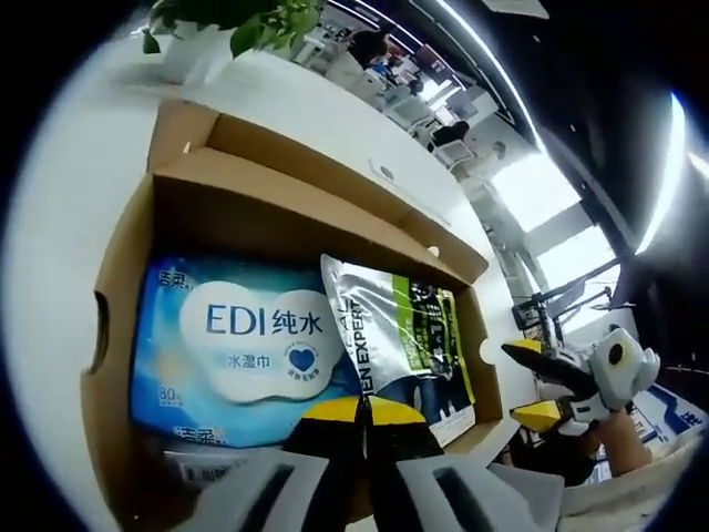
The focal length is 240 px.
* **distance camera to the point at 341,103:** 21.2 inches
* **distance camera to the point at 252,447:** 3.9 inches
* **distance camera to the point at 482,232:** 35.4 inches
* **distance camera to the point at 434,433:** 5.7 inches
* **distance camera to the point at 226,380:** 4.1 inches
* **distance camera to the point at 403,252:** 6.8 inches
